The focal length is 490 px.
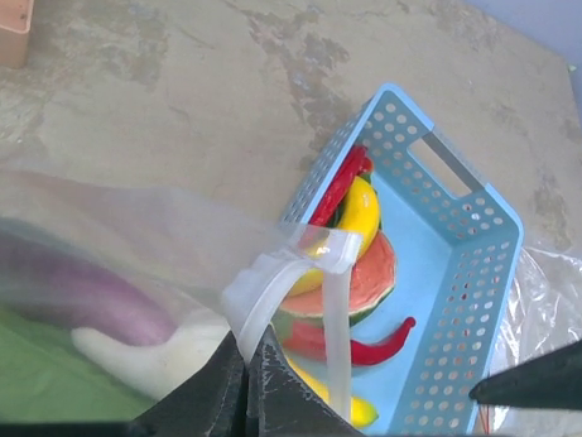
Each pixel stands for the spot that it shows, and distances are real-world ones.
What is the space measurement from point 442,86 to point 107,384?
54.5 centimetres

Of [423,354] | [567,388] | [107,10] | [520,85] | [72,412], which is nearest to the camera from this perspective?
[567,388]

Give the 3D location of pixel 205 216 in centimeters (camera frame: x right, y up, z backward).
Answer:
(-6.9, 0.1, -39.3)

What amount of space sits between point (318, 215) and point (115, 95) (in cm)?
18.8

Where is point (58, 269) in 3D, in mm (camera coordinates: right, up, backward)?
(-142, -31, -293)

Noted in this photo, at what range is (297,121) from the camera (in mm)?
486

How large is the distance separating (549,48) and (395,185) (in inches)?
21.04

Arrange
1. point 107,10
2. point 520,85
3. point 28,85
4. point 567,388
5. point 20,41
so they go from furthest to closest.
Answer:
1. point 520,85
2. point 107,10
3. point 28,85
4. point 20,41
5. point 567,388

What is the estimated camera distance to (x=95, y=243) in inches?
12.63

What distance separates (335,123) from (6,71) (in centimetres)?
29.8

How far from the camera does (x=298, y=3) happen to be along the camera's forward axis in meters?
0.540

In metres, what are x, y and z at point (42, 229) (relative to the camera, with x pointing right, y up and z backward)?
(-0.160, -0.007, -0.311)

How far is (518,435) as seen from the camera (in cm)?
51.6

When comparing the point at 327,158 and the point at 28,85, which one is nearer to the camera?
the point at 28,85

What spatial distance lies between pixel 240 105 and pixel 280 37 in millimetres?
105

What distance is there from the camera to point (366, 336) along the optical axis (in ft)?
1.465

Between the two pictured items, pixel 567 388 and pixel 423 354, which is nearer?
pixel 567 388

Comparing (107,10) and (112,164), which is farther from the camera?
(107,10)

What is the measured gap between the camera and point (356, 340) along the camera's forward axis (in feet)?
1.442

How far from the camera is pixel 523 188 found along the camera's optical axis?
0.678 m

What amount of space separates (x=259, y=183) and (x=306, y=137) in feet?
0.265

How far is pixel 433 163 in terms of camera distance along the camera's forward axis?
0.583 m

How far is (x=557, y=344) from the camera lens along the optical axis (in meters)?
0.599
